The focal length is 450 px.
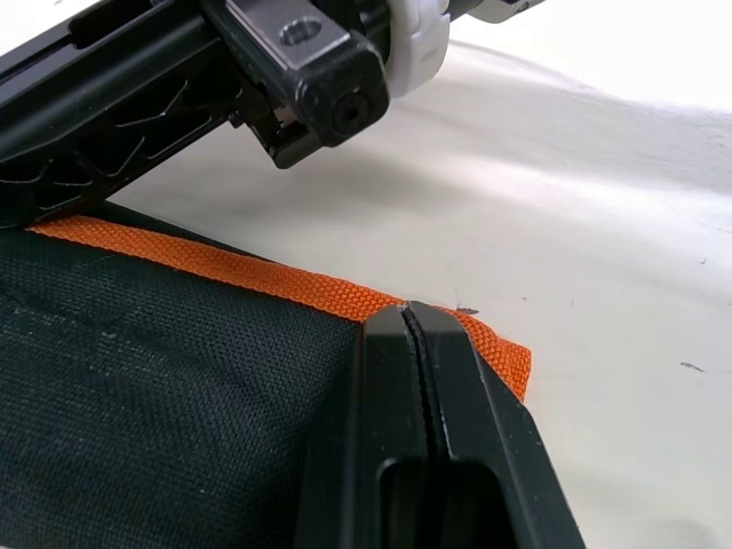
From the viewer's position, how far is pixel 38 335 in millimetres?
89

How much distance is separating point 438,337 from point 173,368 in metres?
0.052

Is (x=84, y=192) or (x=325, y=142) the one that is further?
(x=84, y=192)

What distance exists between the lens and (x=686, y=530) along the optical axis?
0.087 m

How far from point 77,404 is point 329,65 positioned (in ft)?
0.245

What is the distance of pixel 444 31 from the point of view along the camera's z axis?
0.103 metres

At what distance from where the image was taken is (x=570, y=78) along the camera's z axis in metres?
0.186

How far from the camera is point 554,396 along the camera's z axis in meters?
0.101

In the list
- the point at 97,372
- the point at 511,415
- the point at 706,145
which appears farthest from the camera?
the point at 706,145

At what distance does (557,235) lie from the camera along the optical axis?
130 millimetres

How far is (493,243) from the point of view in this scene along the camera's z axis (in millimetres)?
128

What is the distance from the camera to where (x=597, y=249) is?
0.128m

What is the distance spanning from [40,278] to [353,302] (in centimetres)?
6.8

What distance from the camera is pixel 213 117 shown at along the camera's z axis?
0.330 ft

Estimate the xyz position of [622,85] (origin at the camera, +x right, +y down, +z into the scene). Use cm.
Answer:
(10.7, -7.9, 18.6)

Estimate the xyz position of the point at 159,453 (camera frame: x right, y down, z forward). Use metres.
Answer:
(-0.036, 0.031, 0.078)

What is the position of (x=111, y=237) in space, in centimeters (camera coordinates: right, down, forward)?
(-6.0, -0.8, 10.5)

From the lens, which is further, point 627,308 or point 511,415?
point 627,308

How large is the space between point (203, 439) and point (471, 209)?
0.313 ft

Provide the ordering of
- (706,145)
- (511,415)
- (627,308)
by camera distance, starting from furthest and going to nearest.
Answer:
(706,145)
(627,308)
(511,415)

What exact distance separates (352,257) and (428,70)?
5.0cm
